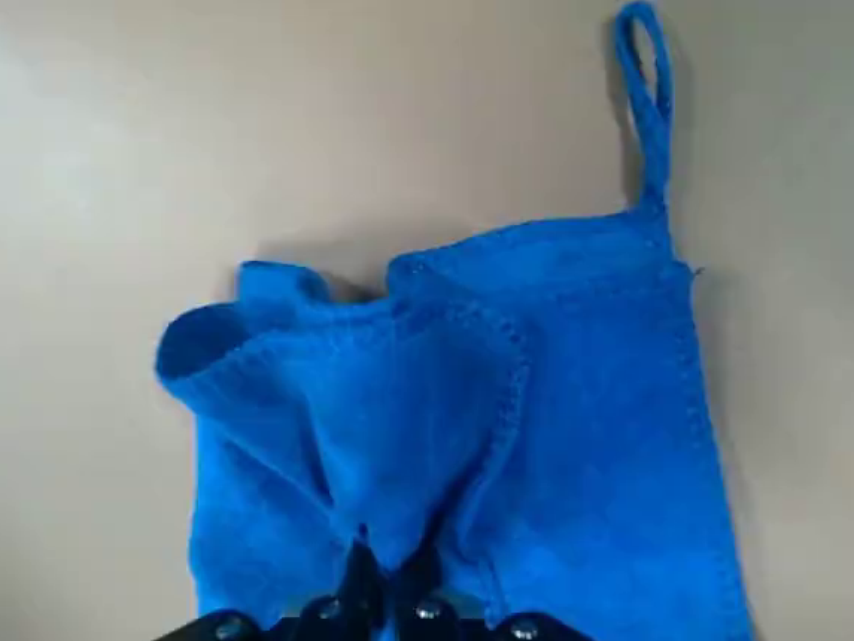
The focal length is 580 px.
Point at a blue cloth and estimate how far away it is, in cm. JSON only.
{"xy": [508, 407], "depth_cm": 14.6}
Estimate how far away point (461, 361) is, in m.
0.144
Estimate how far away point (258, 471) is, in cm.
15.9
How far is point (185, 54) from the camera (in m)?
0.156
